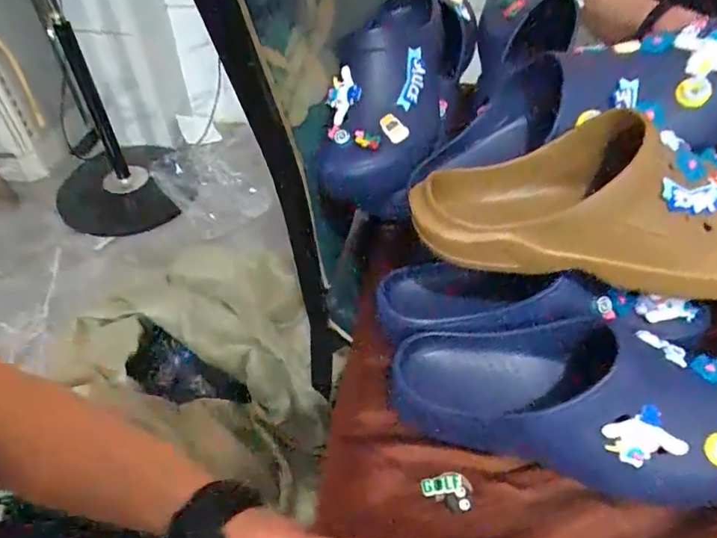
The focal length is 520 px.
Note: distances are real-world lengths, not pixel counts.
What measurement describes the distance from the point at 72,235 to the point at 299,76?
4.511ft

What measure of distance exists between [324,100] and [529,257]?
27.8 cm

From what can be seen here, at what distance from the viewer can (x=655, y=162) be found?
0.380 m

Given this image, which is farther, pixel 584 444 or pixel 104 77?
pixel 104 77

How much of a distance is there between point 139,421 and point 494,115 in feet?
2.476

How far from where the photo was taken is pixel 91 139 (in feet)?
5.436

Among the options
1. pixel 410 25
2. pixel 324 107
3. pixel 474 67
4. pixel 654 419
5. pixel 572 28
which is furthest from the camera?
pixel 474 67

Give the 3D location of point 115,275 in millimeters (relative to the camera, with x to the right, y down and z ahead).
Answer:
(-730, 28, 1521)

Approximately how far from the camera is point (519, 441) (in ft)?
1.393

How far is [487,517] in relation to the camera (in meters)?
0.384

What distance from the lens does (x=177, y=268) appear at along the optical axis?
1.336 m

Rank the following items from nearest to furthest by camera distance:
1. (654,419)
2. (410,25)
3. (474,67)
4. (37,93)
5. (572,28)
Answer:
(654,419) → (410,25) → (572,28) → (474,67) → (37,93)

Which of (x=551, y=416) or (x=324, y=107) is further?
(x=324, y=107)

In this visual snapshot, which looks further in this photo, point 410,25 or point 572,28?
point 572,28

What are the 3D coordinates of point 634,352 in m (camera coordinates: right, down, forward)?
(0.212, 0.068, 0.413)

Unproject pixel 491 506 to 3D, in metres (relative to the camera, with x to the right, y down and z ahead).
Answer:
(0.102, 0.186, 0.389)

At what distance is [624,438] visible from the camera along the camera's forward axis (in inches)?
14.40

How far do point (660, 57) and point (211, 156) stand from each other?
53.43 inches

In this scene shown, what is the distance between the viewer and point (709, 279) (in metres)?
0.403

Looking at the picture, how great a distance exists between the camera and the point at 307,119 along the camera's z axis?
0.571m

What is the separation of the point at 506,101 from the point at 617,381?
0.274 metres

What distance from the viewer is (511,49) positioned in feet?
2.319

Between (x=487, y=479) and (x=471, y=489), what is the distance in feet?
0.056
